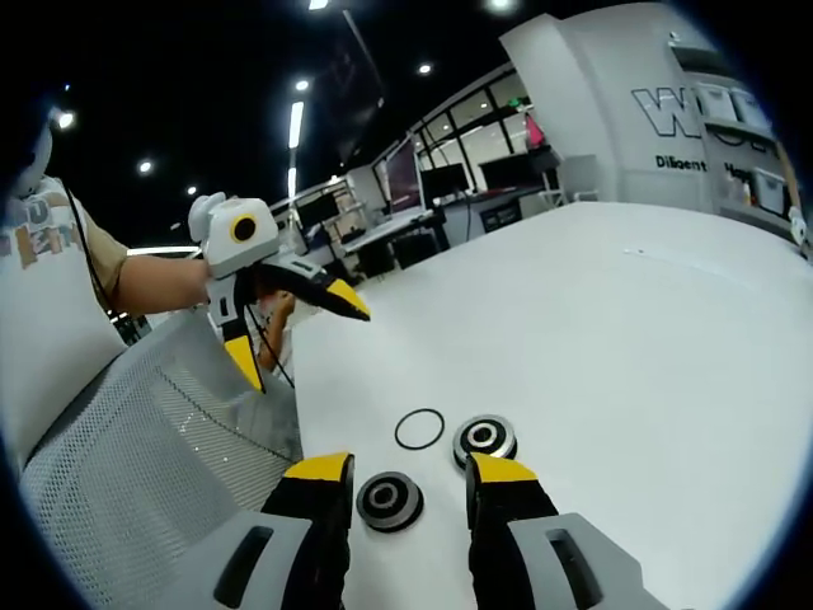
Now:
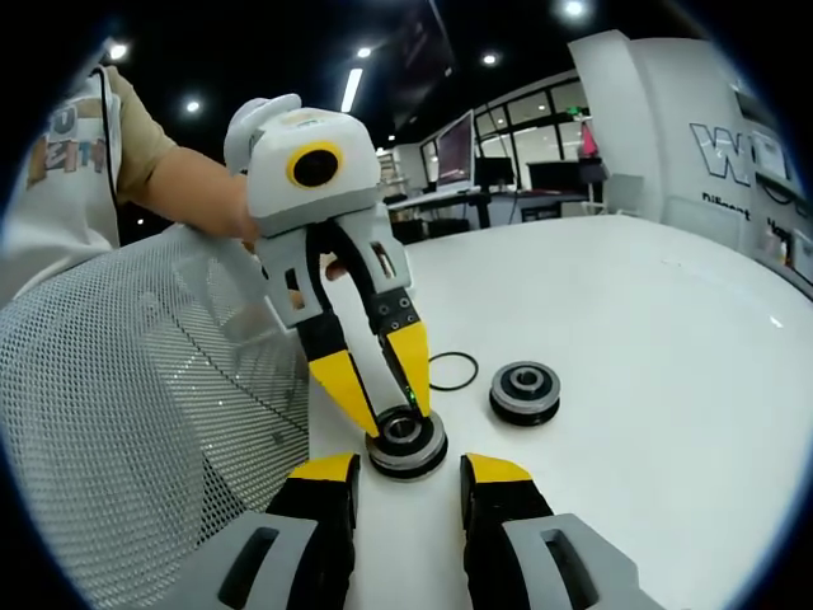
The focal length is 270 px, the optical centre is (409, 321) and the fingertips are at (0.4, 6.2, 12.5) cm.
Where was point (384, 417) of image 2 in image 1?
[367, 486]
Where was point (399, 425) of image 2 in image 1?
[380, 492]
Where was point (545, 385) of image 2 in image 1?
[499, 438]
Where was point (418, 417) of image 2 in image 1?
[395, 483]
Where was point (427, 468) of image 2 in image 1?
[407, 522]
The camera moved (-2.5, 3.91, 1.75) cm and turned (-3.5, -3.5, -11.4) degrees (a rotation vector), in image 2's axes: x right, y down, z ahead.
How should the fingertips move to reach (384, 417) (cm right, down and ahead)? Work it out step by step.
In image 1: (367, 486)
Lens distortion: too large to triangulate
Depth by eye ≈ 13.9 cm
Right of the camera ≈ -1.4 cm
Down from the camera ≈ 5.2 cm
Offset = (right, down, depth) − fingertips = (-1.4, 5.2, 13.9) − (0.4, 6.2, 12.5) = (-1.8, -1.0, 1.4) cm
Is that point where the fingertips would close? maybe
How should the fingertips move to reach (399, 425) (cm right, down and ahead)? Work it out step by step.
In image 1: (380, 492)
Lens distortion: too large to triangulate
Depth by eye ≈ 13.2 cm
Right of the camera ≈ -0.5 cm
Down from the camera ≈ 5.4 cm
Offset = (right, down, depth) − fingertips = (-0.5, 5.4, 13.2) − (0.4, 6.2, 12.5) = (-0.9, -0.8, 0.7) cm
Is that point where the fingertips would close? maybe
